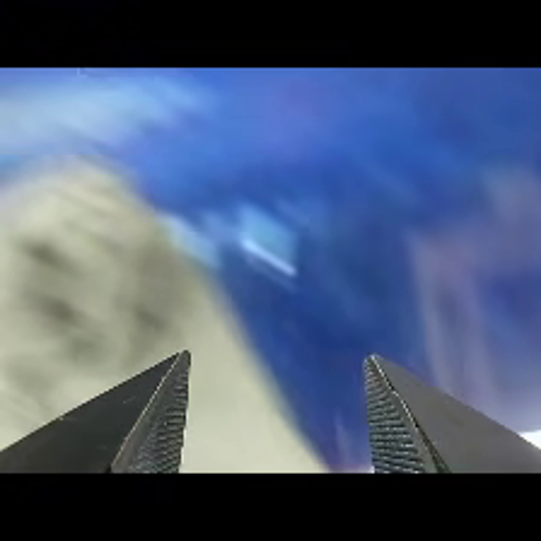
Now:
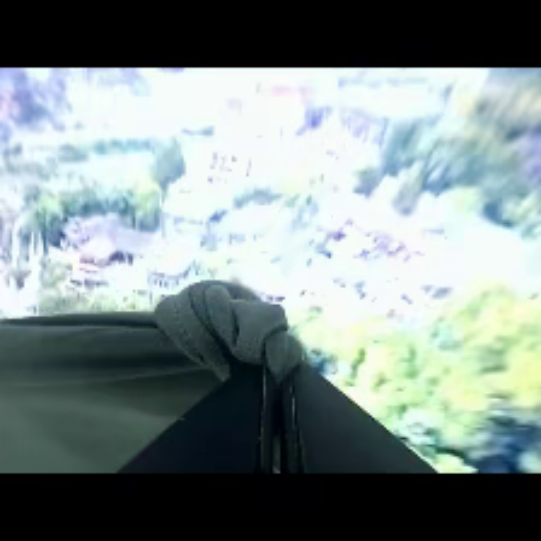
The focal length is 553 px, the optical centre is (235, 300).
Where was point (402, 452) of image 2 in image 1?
on the gripper
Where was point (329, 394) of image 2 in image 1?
on the gripper
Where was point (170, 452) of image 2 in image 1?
on the gripper
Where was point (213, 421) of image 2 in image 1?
on the gripper
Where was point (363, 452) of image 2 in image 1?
on the gripper
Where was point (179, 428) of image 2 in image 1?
on the gripper
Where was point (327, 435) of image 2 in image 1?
on the gripper
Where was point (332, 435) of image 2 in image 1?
on the gripper
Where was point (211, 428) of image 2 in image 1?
on the gripper
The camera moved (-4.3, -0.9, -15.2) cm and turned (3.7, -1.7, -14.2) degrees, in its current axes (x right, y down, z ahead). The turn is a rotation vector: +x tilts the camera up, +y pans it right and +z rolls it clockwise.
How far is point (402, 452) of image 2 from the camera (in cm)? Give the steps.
Match in image 1: it moves with the camera, so can't triangulate
Estimated depth: about 11.1 cm
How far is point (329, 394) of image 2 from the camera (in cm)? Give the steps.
Match in image 1: it moves with the camera, so can't triangulate
Estimated depth: about 14.0 cm
